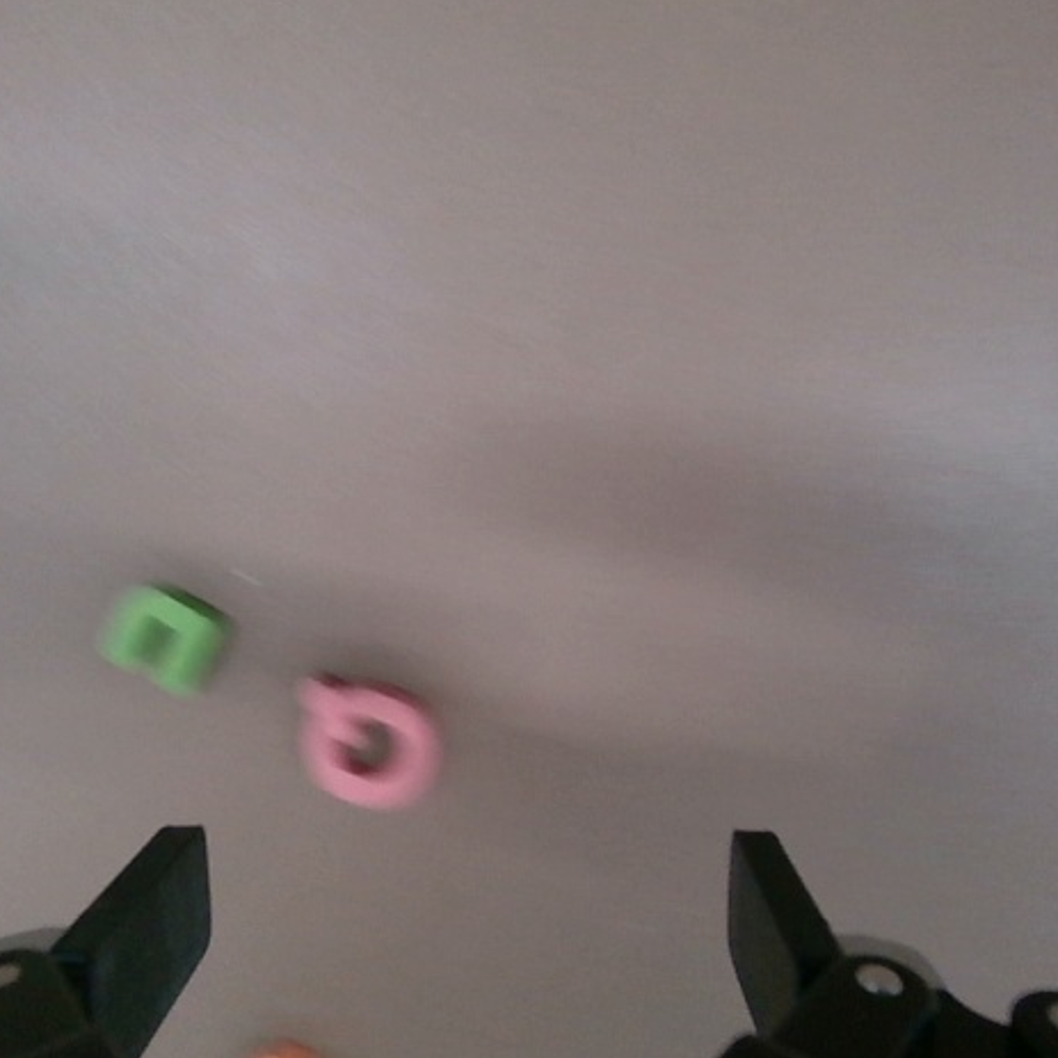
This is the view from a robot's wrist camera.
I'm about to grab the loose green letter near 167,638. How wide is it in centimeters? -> 2.9 cm
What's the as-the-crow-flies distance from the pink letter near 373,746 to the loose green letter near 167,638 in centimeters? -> 6.2 cm
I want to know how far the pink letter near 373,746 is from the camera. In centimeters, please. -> 24.2 cm
